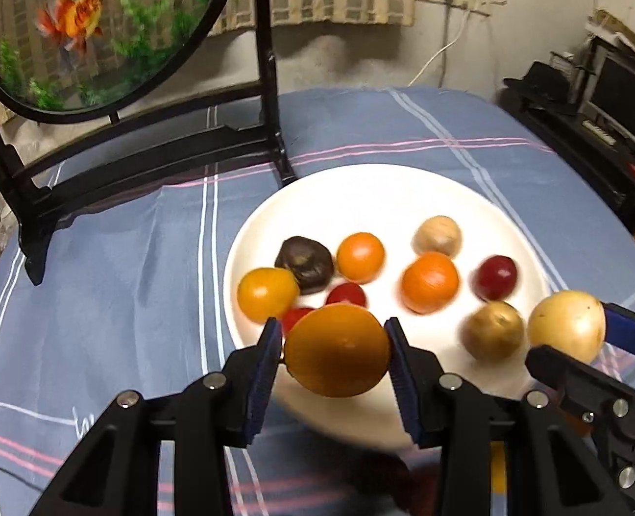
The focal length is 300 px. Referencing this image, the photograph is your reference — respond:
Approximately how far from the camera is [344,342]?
9.6cm

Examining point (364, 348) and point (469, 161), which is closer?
point (364, 348)

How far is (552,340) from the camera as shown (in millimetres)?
89

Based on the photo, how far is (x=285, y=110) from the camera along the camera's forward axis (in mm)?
424

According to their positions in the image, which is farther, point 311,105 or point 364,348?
point 311,105

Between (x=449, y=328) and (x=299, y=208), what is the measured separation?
16.3cm

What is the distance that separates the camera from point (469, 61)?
0.856 m

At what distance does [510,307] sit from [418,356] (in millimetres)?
138

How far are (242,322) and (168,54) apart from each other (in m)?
0.254

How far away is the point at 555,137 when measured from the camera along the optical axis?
28.75 inches

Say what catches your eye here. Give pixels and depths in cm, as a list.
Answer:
- pale yellow fruit (566, 326): 8.5 cm
- orange fruit (337, 351): 9.6 cm
- blue-clothed counter (110, 280): 23.8 cm
- white plate (379, 191): 28.5 cm

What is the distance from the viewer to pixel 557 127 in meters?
0.757

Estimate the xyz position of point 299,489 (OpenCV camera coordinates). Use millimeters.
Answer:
(-13, 144, 146)

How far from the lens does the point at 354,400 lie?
0.179 meters

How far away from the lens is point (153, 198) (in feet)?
1.027

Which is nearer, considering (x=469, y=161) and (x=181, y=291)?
(x=181, y=291)

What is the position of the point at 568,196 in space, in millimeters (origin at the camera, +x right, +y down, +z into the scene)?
(333, -79, 292)

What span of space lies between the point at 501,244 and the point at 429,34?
3.093ft
